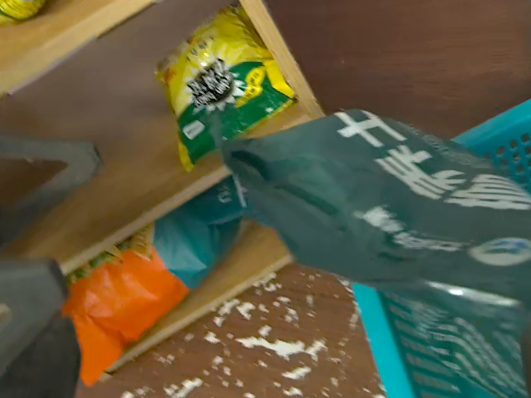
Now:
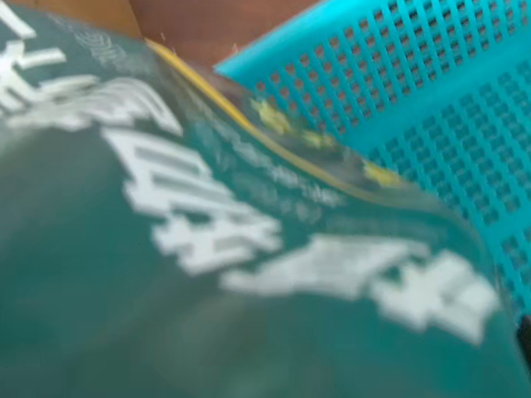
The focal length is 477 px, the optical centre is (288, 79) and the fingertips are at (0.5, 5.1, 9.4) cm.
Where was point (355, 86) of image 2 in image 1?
out of view
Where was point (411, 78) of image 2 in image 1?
out of view
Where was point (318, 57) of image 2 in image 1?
[524, 143]
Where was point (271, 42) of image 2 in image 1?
[485, 128]
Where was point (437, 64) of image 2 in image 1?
out of view
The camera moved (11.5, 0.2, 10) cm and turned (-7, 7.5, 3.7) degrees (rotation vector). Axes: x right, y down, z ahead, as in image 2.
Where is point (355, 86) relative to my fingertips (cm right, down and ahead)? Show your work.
In image 1: out of view, so can't triangulate
Depth ~ 31.7 cm
Right of the camera = (x - centre x) * depth / focal length = (355 - 288) * 31.7 / 477 = 4.5 cm
Down from the camera = (y - centre y) * depth / focal length = (86 - 79) * 31.7 / 477 = 0.5 cm
From the fingertips = (right, down, depth) - fingertips = (4.5, 0.5, 31.7) - (0.5, 5.1, 9.4) = (4.0, -4.6, 22.3) cm
Between the fingers? no
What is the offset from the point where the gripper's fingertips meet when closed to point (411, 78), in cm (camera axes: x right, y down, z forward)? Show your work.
In image 1: out of view, so can't triangulate
Depth ~ 33.2 cm
Right of the camera = (x - centre x) * depth / focal length = (411 - 288) * 33.2 / 477 = 8.6 cm
Down from the camera = (y - centre y) * depth / focal length = (78 - 79) * 33.2 / 477 = -0.1 cm
From the fingertips = (right, down, depth) - fingertips = (8.6, -0.1, 33.2) - (0.5, 5.1, 9.4) = (8.1, -5.2, 23.8) cm
Between the fingers? no
